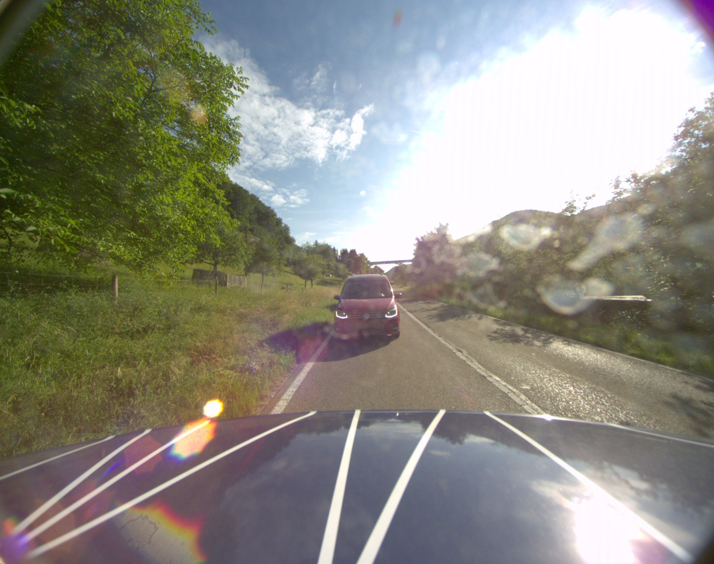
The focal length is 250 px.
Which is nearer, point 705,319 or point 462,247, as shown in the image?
point 705,319

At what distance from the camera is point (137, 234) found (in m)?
7.90

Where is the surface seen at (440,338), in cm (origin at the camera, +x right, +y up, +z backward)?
(233, -151, -713)

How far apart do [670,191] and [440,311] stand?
849 centimetres

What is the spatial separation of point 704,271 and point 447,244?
26.9m

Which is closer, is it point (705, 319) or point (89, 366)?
point (89, 366)

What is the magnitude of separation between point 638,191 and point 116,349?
13.9 meters

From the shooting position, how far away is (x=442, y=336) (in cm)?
737

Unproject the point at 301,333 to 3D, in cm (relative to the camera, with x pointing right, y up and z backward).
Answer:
(-181, -153, -797)

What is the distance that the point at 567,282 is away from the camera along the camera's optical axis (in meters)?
9.74

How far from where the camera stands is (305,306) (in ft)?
42.0

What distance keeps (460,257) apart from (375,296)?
20521mm

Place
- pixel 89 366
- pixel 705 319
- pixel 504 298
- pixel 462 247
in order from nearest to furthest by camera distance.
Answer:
pixel 89 366 → pixel 705 319 → pixel 504 298 → pixel 462 247

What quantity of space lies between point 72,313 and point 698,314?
42.6 feet

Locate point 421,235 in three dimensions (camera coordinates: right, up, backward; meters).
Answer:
(8.58, 6.72, -34.01)

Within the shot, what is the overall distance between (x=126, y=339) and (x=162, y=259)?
450 cm

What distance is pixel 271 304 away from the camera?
424 inches

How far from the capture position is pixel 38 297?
19.1 feet

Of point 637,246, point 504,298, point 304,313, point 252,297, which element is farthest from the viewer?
point 504,298

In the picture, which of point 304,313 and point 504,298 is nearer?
point 304,313

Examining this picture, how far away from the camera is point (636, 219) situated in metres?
6.92

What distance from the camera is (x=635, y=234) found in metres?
6.99

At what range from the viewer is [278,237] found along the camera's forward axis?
6345 centimetres
